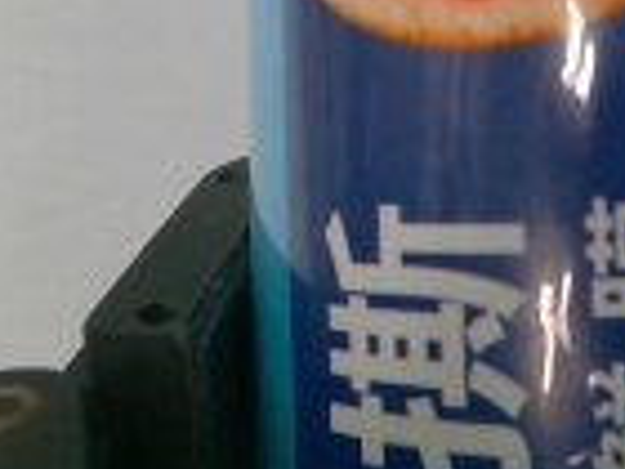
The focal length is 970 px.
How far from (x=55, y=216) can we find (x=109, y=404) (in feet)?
0.255

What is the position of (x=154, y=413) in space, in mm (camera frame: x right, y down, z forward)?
(-11, 13, 76)

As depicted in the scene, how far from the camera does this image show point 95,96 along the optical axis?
0.486 feet

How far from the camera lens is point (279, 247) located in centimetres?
7.0

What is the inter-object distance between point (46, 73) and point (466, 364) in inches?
4.19

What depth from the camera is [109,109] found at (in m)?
0.148

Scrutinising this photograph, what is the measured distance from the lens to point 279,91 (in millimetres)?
68

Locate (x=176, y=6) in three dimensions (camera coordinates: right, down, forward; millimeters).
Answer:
(-19, -33, 145)

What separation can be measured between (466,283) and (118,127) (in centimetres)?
9.7

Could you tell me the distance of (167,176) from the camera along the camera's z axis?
0.145 m

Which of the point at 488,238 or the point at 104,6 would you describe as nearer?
the point at 488,238

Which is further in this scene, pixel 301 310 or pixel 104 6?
pixel 104 6

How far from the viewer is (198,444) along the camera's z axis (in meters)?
0.076

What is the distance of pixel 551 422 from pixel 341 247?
0.69 inches

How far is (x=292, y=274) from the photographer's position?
6.9 centimetres

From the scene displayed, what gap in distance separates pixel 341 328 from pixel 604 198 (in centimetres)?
2.0

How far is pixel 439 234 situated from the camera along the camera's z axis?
6.1cm

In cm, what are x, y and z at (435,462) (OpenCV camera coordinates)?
(0.8, 1.5, 6.3)

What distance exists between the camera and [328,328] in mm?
66
